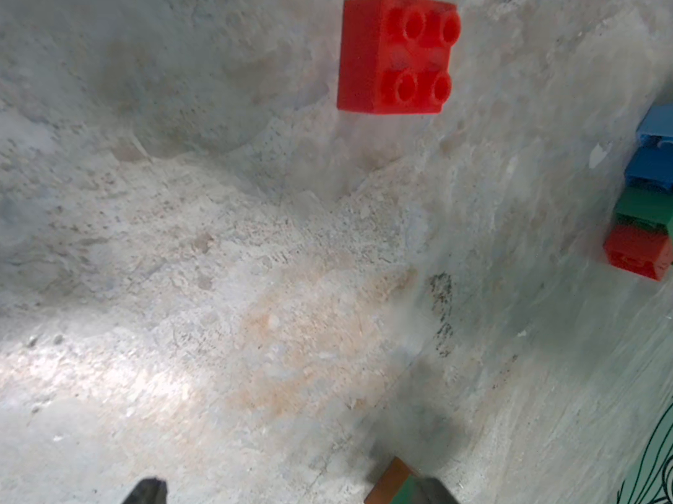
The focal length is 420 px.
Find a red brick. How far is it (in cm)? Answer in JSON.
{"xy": [396, 55], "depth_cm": 12.8}
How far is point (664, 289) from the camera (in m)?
0.413
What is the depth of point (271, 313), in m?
0.159
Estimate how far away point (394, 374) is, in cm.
21.5
